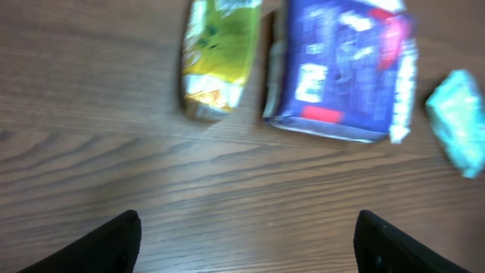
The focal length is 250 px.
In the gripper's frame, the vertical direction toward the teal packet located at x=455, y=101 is down.
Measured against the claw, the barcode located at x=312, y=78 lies right.
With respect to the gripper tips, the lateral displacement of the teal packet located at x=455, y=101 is 283 mm right.
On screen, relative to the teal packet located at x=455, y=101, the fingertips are lower.
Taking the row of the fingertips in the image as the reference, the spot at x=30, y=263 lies below it.
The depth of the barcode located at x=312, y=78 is 216 mm.
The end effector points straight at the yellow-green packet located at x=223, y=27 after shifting 16 mm left and 64 mm up.
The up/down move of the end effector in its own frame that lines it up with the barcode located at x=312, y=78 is 23 mm up.
